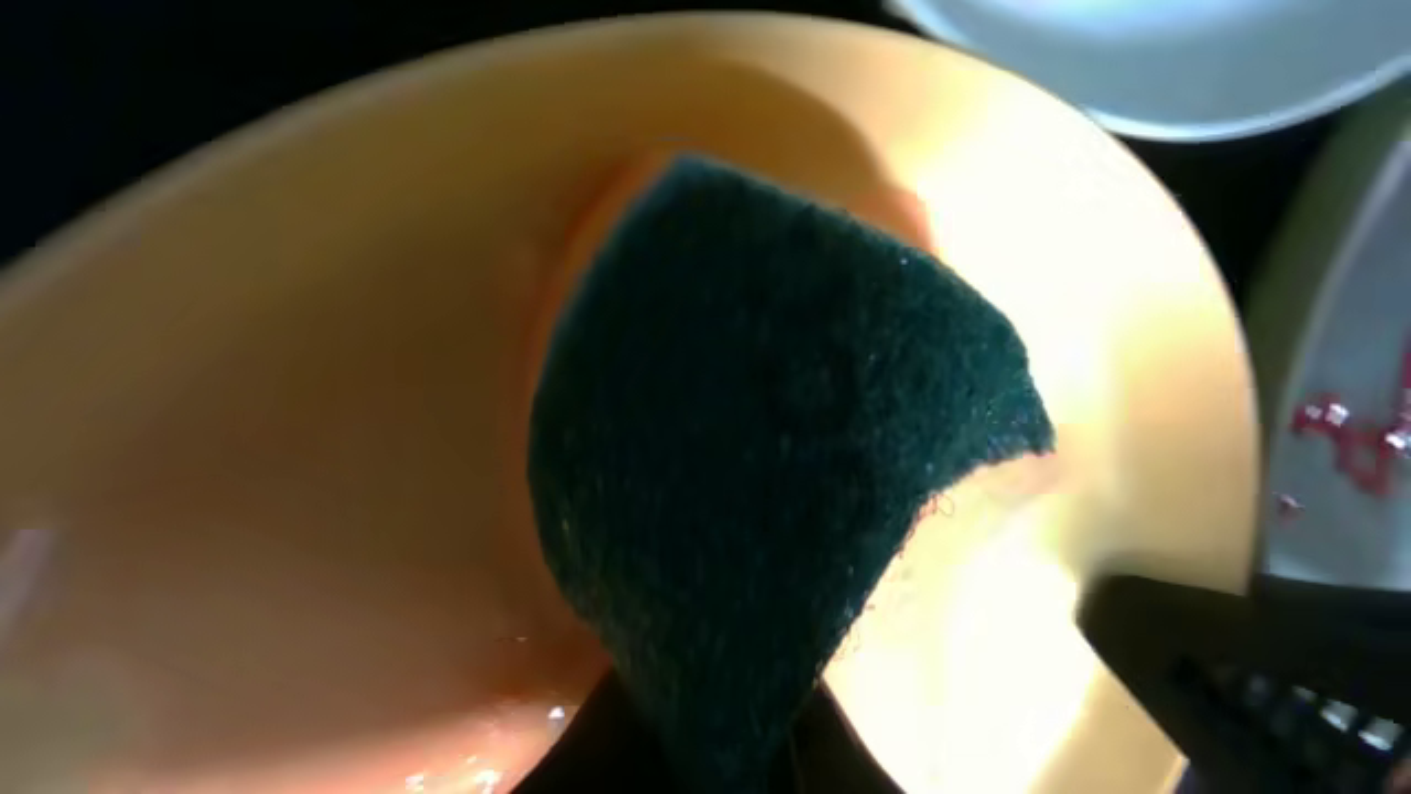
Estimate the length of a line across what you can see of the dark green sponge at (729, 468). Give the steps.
Actual size ~ 5.0 cm
Opposite edges: (600, 633), (904, 245)
Size in pixels = sqrt((904 - 600)**2 + (633 - 245)**2) = 493 px
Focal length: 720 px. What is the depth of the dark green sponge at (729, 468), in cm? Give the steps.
Depth = focal length * actual size / size in pixels = 720 * 5.0 / 493 = 7.3 cm
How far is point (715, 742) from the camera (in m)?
0.07
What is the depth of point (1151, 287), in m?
0.12
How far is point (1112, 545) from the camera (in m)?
0.12
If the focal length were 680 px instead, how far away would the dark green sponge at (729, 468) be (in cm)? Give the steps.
Depth = focal length * actual size / size in pixels = 680 * 5.0 / 493 = 6.9 cm
